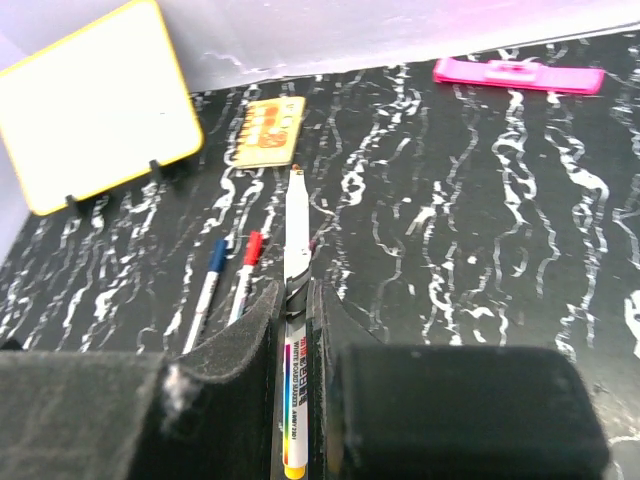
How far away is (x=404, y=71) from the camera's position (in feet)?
1.559

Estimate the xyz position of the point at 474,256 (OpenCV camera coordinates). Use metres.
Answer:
(0.137, 0.011, 0.350)

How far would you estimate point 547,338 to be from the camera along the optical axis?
0.994 ft

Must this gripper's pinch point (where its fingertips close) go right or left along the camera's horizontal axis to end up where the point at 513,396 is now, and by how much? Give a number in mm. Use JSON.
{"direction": "right", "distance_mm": 24}

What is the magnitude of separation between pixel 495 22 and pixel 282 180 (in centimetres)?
29.6

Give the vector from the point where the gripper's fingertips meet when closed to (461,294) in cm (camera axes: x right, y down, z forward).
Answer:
(13.0, 2.7, 19.2)

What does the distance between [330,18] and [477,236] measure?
32.1cm

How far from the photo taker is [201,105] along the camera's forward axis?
0.597 m

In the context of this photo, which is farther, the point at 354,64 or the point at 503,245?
the point at 354,64

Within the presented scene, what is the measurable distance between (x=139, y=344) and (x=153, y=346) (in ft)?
0.070

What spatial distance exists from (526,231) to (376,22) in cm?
30.4

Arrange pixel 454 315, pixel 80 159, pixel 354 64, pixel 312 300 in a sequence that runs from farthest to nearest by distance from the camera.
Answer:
pixel 80 159 > pixel 354 64 > pixel 454 315 > pixel 312 300

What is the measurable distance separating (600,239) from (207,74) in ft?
1.807

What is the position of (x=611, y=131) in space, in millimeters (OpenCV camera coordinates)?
(263, -102, 352)

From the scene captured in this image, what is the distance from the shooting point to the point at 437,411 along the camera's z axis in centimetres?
3.1

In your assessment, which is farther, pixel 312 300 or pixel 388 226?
pixel 388 226

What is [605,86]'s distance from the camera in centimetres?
37.3

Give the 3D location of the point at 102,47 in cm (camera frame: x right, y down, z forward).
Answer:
(-29.5, -26.5, 52.6)

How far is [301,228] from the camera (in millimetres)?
139

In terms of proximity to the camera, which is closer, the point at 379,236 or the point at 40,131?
the point at 379,236

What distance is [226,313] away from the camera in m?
0.421

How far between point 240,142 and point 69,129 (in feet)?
0.843

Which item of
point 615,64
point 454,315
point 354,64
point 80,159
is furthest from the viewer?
point 80,159

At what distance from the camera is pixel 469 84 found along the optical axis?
43.1 centimetres

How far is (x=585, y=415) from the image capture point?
3.1 centimetres

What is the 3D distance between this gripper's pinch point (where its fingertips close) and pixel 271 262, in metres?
0.282

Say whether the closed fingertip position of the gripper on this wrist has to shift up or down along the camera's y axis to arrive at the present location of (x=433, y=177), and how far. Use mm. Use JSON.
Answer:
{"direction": "up", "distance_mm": 84}
